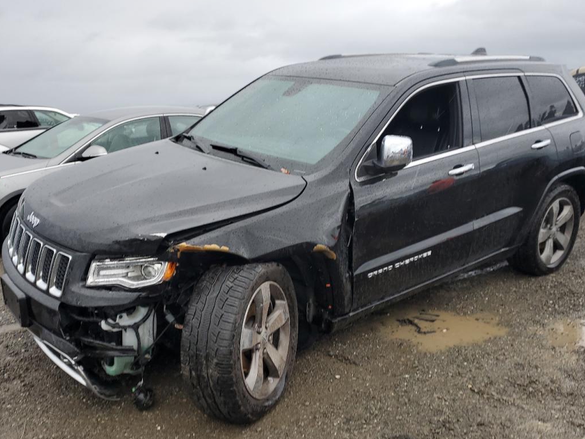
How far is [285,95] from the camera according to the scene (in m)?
4.08

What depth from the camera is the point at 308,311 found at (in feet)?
11.3

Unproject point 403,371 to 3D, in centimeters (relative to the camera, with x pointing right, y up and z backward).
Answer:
(66, -91, -358)

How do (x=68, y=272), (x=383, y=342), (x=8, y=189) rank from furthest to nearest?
(x=8, y=189)
(x=383, y=342)
(x=68, y=272)

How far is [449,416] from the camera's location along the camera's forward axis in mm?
3127

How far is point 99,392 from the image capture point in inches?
117

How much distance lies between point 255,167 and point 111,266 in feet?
3.40

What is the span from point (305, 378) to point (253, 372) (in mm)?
595

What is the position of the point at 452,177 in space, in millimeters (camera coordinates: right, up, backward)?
(1008, 265, -3842)

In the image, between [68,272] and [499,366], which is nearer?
[68,272]

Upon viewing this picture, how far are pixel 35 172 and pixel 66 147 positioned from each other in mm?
558

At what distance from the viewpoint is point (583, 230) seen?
6642 mm

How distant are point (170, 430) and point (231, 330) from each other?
69cm

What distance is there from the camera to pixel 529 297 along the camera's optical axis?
4.72 m

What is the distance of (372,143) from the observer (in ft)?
11.3

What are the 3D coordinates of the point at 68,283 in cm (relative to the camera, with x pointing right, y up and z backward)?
(-103, -29, -279)

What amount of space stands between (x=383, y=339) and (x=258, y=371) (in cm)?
122

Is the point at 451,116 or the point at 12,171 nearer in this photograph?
the point at 451,116

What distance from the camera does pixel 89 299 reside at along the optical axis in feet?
8.91

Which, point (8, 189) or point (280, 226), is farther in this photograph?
point (8, 189)

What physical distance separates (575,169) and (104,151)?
13.0 ft

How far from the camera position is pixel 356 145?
340cm

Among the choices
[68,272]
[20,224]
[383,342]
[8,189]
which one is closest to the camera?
[68,272]
